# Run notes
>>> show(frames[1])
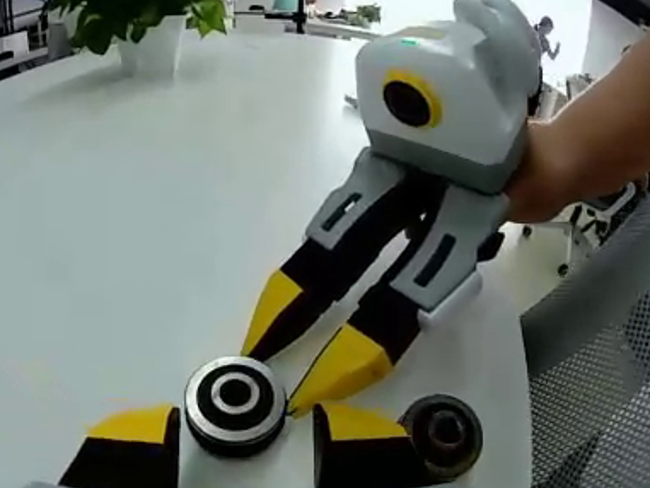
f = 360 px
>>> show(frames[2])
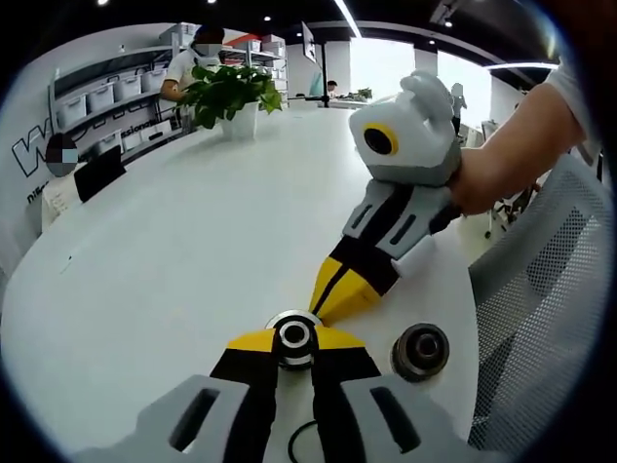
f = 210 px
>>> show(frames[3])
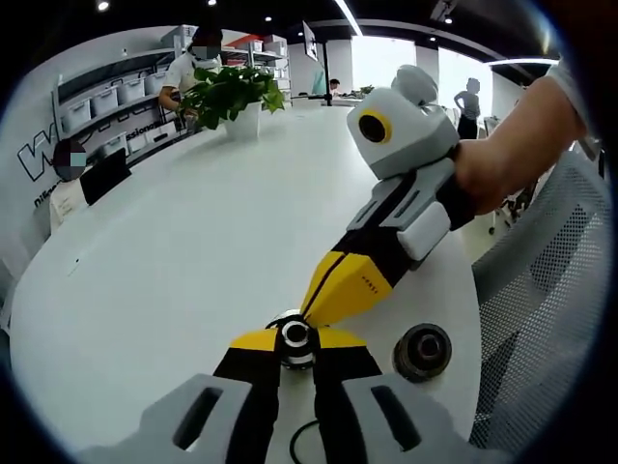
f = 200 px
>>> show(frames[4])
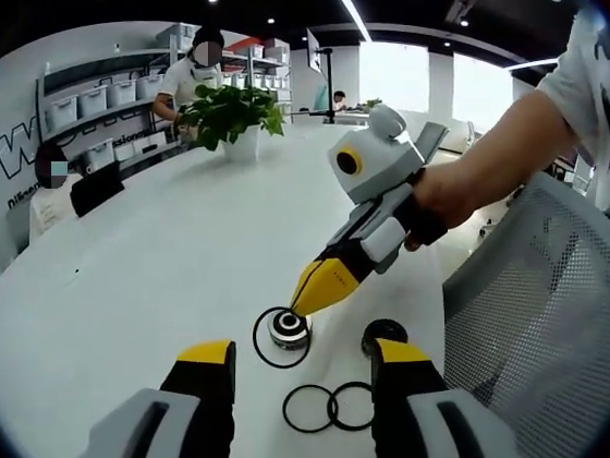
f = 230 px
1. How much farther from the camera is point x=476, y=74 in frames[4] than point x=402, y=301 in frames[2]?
299.5 cm
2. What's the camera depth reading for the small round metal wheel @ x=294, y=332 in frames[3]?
12.2 cm
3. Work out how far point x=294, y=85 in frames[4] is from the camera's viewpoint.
438.4 cm
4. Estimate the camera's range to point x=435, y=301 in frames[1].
13.9 cm
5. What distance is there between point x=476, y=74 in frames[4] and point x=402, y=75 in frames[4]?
181.7 cm
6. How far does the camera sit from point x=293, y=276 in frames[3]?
18.3 cm
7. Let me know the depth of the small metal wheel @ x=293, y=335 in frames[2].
11.8 cm
